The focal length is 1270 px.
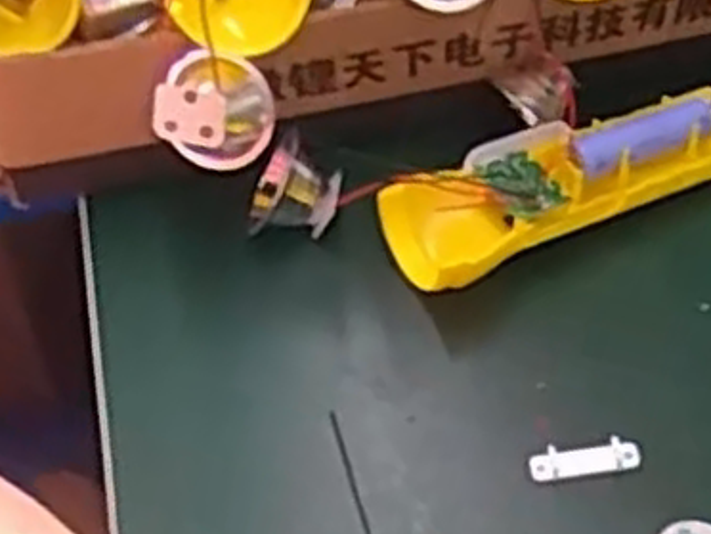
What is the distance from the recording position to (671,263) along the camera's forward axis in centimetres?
49.2

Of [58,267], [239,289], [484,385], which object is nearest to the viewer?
[484,385]

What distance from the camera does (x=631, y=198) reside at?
496mm

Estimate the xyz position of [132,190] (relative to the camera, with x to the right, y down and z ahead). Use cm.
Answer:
(-8.9, -3.1, 53.1)

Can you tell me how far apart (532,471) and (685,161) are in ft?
0.520

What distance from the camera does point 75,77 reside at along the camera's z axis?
1.617 feet

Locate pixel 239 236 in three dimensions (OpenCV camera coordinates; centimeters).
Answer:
(-4.6, -1.2, 52.2)

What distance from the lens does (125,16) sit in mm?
514

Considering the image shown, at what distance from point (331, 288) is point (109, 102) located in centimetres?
10.9

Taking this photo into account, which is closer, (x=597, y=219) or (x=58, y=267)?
(x=597, y=219)

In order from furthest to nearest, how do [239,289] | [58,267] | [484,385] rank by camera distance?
[58,267] → [239,289] → [484,385]

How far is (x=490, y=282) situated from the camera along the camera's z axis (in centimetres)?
49.0

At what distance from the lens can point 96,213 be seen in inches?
21.04

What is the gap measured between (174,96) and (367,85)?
93mm

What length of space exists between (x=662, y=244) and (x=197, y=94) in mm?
189

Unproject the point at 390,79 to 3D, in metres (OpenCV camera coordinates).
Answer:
(0.015, -0.078, 0.532)

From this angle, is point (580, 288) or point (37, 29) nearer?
point (580, 288)

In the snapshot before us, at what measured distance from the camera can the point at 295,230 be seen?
51.5 centimetres

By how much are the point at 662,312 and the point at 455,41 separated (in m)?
0.141

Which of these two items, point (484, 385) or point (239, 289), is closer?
point (484, 385)

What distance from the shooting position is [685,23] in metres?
0.545

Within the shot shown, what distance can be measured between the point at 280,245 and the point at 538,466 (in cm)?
14.9

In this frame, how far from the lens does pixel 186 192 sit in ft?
1.740
